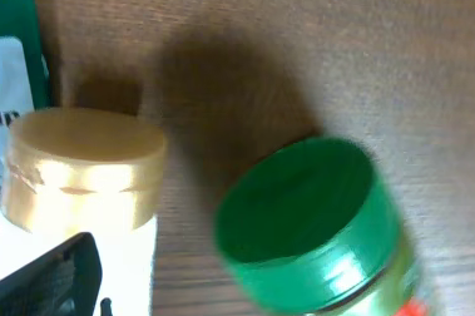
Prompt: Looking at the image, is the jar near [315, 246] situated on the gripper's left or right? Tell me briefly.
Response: My answer: right.

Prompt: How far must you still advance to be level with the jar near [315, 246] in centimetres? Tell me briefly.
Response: It's 2.2 cm.

